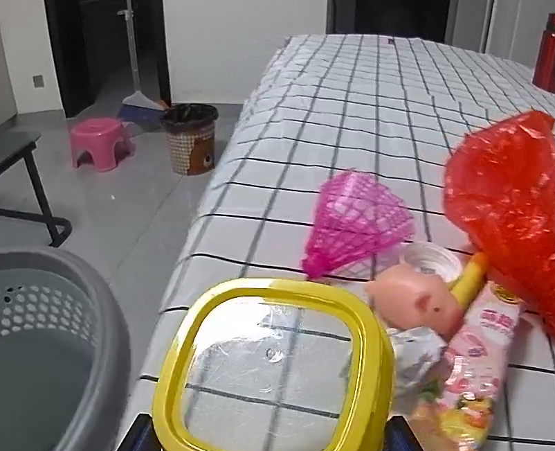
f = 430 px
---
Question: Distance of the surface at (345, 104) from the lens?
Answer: around 50.9 centimetres

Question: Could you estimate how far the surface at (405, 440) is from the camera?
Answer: around 9.5 centimetres

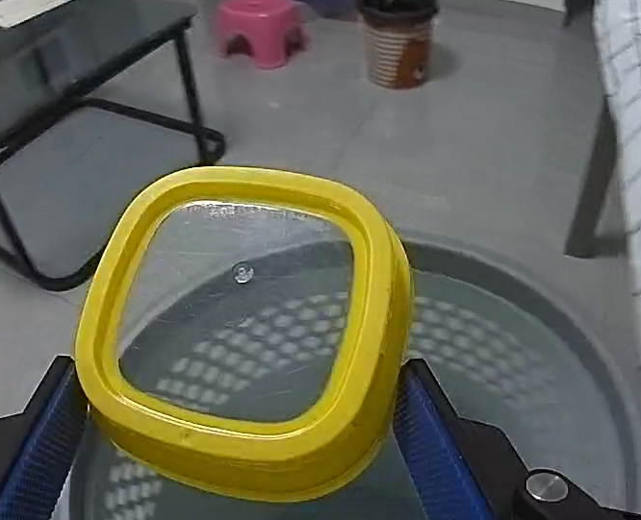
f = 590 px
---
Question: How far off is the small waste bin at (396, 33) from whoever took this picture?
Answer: around 167.8 centimetres

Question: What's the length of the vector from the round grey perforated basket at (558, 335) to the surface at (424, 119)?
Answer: around 150.0 centimetres

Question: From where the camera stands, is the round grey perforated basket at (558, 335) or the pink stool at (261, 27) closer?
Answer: the round grey perforated basket

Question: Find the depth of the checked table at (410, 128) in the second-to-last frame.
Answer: around 46.0 centimetres

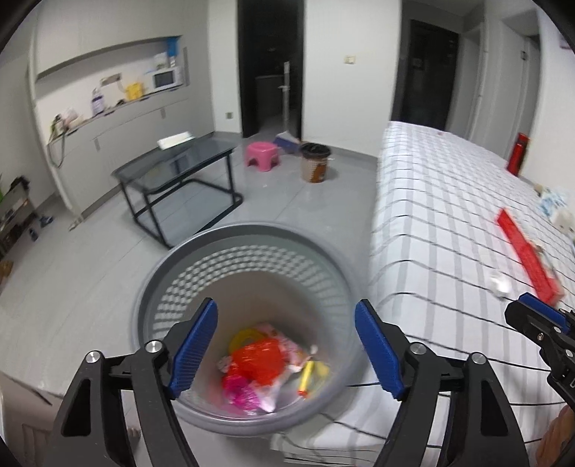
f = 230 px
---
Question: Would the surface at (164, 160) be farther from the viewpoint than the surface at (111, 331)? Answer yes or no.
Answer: yes

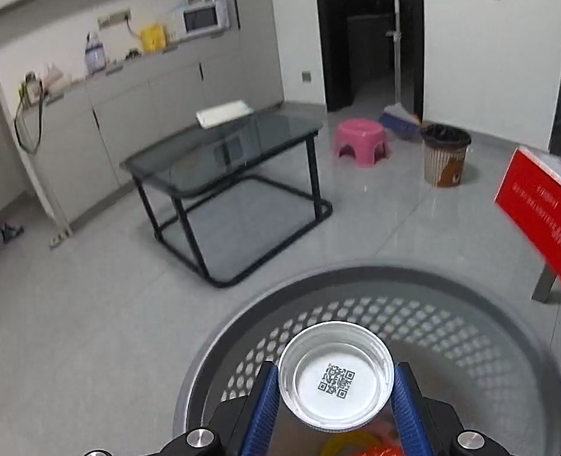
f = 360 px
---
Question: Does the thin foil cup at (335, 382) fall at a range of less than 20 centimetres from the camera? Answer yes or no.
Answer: yes

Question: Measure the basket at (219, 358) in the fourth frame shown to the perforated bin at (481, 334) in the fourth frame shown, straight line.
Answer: around 21.0 centimetres

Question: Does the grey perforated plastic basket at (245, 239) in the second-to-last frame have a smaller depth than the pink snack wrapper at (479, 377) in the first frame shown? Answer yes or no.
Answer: no

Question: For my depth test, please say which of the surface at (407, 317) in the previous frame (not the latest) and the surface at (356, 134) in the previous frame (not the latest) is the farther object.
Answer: the surface at (356, 134) in the previous frame (not the latest)

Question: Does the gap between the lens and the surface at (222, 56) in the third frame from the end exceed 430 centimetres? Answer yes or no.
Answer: no

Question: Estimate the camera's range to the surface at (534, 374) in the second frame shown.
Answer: around 30.2 centimetres

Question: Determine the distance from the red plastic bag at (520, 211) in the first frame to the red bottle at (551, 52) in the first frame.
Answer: around 79.3 centimetres

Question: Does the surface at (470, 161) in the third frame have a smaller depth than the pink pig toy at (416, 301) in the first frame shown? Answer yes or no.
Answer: no

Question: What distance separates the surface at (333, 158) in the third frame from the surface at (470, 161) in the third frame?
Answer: around 179.0 centimetres

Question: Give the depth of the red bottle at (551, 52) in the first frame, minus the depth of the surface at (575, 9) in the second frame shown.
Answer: -150.5 centimetres

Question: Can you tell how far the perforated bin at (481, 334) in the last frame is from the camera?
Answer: around 24.5 centimetres

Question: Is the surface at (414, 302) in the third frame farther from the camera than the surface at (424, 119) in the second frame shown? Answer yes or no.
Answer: no

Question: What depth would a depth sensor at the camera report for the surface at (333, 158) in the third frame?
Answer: around 225.9 centimetres

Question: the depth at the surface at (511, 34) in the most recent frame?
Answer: around 160.8 centimetres

